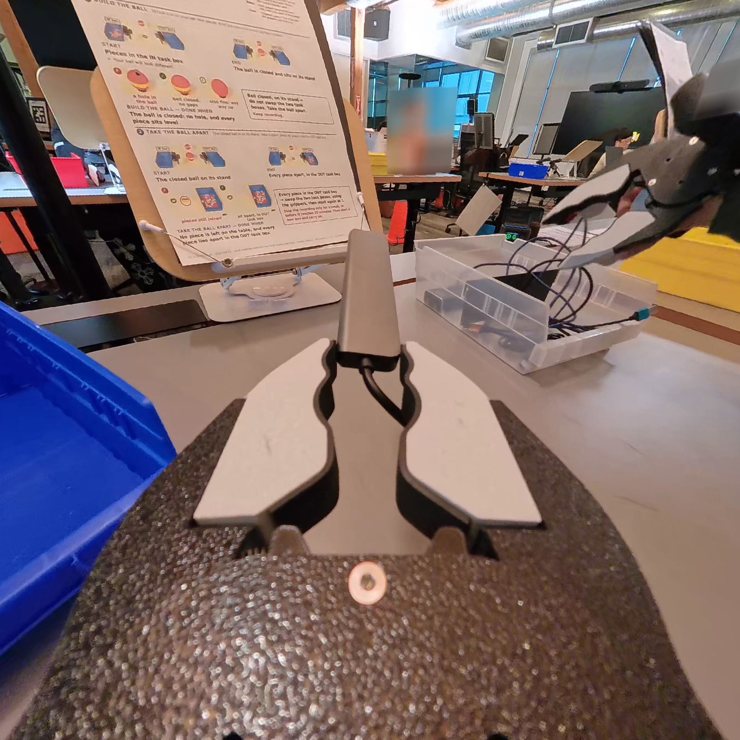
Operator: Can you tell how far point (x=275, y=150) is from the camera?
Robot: 41.9 cm
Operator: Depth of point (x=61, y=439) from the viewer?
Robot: 28.3 cm
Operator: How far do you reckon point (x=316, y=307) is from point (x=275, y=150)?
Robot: 22.7 cm
